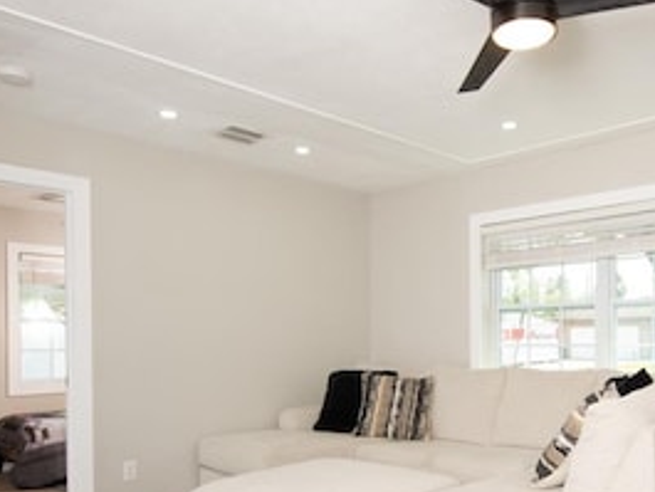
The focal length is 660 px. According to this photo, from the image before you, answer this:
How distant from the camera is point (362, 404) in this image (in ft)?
15.2

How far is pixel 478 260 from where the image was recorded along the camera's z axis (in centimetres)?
484

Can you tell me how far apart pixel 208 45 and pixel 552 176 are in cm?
241

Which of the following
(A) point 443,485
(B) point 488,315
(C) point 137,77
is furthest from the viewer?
(B) point 488,315

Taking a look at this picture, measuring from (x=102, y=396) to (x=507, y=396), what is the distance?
249cm

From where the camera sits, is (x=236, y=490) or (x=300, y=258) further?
(x=300, y=258)

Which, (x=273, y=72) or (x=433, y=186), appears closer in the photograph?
(x=273, y=72)

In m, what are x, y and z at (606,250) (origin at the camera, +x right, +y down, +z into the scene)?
(1.84, 0.03, 4.10)

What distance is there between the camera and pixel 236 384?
4812 millimetres

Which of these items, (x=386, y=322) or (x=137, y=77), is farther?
(x=386, y=322)

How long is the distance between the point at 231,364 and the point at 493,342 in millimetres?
1902

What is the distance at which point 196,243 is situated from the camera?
4771 millimetres

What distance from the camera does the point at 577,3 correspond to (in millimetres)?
2022

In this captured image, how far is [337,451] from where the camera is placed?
165 inches

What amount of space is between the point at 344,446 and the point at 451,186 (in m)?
2.15

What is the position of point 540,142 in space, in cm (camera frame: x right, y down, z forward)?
(140, -66, 422)

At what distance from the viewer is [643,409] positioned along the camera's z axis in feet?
7.17

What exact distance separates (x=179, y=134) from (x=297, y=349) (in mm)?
1751

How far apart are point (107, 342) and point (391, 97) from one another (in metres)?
2.26

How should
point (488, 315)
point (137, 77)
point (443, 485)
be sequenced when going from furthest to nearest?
point (488, 315) > point (137, 77) > point (443, 485)

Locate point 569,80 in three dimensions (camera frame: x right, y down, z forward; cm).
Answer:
(120, -80, 321)

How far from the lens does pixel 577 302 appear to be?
4.35 metres

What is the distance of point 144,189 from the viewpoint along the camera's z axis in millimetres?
4599
